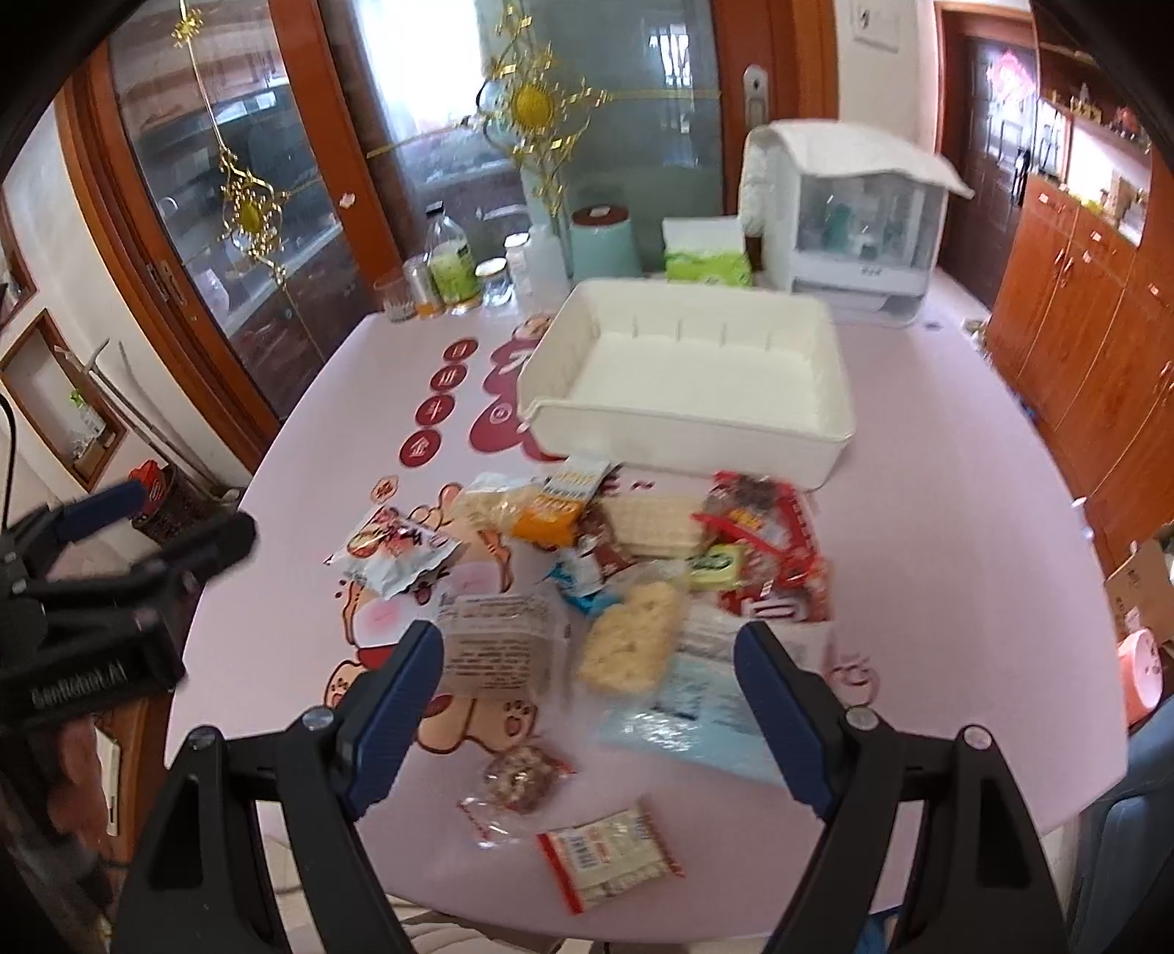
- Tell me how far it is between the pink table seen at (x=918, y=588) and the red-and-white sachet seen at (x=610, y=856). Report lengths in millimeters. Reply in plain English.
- Straight-line distance, the pink table seen at (x=918, y=588) to the red-and-white sachet seen at (x=610, y=856): 332 mm.
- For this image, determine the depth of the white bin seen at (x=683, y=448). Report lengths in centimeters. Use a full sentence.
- The white bin seen at (x=683, y=448) is at a depth of 38.8 cm.
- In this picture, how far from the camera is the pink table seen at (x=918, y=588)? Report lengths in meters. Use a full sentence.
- The distance from the camera to the pink table seen at (x=918, y=588) is 0.316 m.
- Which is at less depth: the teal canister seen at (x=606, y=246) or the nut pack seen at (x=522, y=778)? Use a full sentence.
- Comparing the teal canister seen at (x=606, y=246) and the nut pack seen at (x=522, y=778), the smaller distance from the camera belongs to the nut pack.
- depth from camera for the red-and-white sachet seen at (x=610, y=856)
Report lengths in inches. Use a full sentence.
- The red-and-white sachet seen at (x=610, y=856) appears at a camera distance of 9.1 in.
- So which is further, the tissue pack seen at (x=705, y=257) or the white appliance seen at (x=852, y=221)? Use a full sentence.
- For the tissue pack seen at (x=705, y=257) versus the white appliance seen at (x=852, y=221), the deeper object is the tissue pack.
